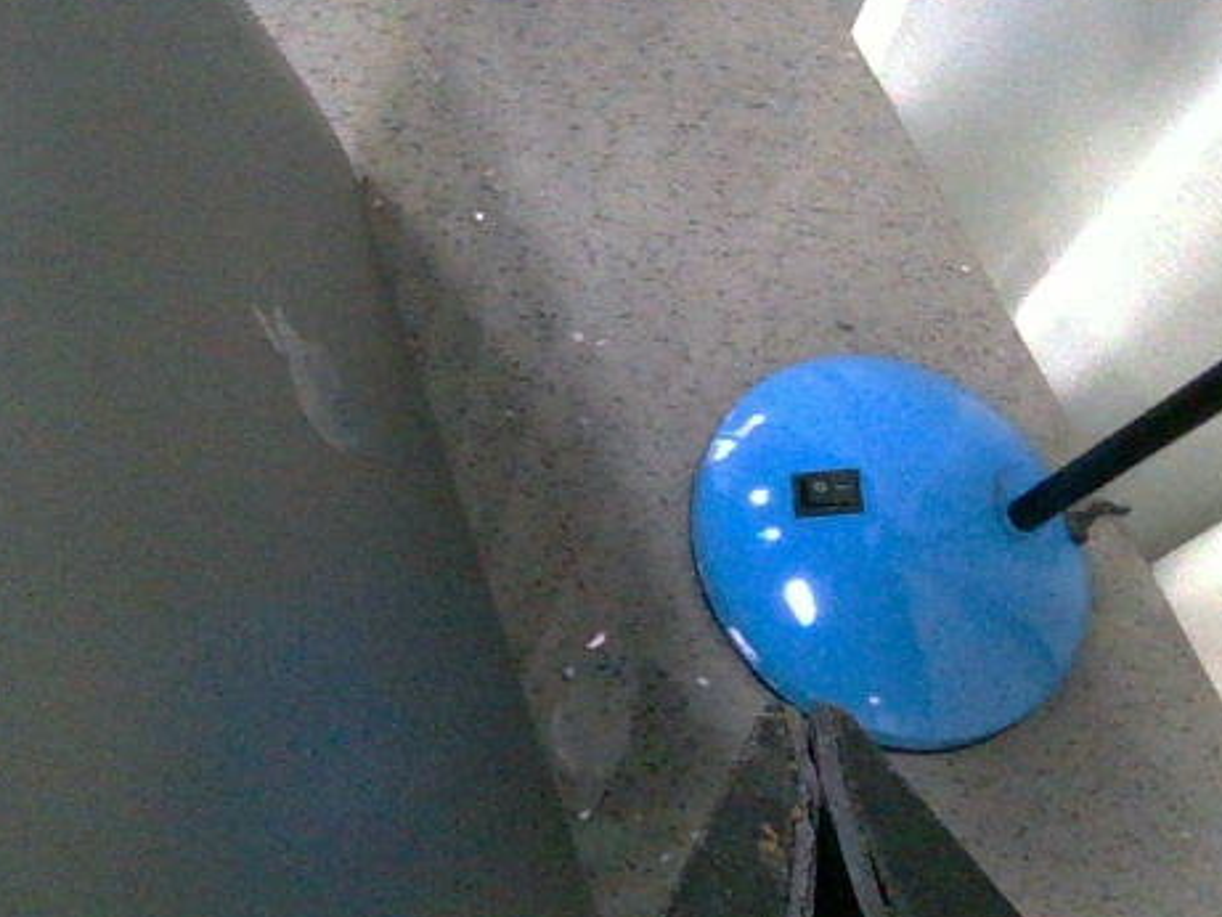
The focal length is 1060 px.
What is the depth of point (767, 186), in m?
0.418
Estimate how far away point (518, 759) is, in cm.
26.9
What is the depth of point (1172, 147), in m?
0.341
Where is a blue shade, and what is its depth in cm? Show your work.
Pixel: (910, 610)
Endpoints: (740, 404), (1040, 704)
Apparent span = sqrt((1040 - 740)^2 + (704 - 404)^2) = 424 px
Real span: about 13.6 cm
Depth = focal length * real span / apparent span = 1060 * 13.6 / 424 = 34.0 cm
